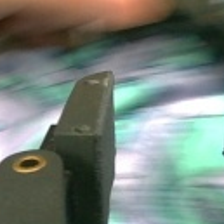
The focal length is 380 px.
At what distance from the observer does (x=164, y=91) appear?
20.4cm

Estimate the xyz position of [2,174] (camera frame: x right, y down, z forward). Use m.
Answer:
(-0.020, 0.011, 0.071)

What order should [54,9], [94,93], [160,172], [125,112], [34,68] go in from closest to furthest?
1. [94,93]
2. [54,9]
3. [160,172]
4. [125,112]
5. [34,68]

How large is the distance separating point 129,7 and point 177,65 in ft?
0.22

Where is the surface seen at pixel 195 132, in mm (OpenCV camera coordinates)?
(41, 10, 184)

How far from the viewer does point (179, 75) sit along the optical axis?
20.7 centimetres

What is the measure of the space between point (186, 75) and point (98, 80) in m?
0.11

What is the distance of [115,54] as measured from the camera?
227 mm

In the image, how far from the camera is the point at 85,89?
100 millimetres

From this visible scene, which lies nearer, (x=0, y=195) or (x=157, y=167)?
(x=0, y=195)

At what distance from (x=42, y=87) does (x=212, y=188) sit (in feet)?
0.37

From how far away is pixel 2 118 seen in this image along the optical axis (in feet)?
0.71

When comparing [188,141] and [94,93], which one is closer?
[94,93]

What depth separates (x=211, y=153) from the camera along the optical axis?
0.17 meters

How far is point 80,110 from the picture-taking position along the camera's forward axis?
89 millimetres

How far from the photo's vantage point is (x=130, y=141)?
0.19 metres
